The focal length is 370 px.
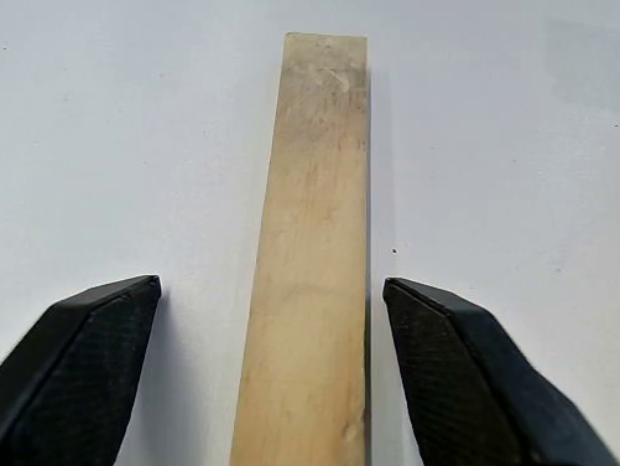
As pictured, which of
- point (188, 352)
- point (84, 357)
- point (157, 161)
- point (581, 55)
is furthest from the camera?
point (581, 55)

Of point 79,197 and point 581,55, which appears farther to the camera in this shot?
point 581,55

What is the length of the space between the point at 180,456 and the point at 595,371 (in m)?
0.098

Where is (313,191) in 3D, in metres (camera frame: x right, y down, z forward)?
(0.001, -0.011, 0.100)

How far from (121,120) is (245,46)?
51 millimetres

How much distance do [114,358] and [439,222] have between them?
0.089 meters

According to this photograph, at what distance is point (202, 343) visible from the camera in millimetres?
88

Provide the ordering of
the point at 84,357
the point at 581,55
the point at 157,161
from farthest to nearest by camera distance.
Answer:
the point at 581,55, the point at 157,161, the point at 84,357

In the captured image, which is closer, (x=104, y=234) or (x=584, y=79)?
(x=104, y=234)

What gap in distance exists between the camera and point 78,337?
0.198ft

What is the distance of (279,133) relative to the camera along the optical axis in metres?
0.108

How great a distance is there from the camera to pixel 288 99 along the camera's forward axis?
11.3cm

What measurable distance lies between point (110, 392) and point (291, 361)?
3.6 cm

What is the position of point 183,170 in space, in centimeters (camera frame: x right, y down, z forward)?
(-3.8, -1.9, 11.1)

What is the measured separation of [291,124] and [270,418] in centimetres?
7.7

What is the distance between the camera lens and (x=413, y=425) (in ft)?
0.261

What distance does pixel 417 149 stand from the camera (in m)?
0.121

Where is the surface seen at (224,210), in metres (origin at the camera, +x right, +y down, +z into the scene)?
(-0.024, -0.006, 0.106)

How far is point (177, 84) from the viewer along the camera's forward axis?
12.6 cm

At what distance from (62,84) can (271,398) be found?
12.1cm

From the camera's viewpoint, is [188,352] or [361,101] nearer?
[188,352]

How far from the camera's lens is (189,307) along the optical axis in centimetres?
9.2

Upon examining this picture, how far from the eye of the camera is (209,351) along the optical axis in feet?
0.287
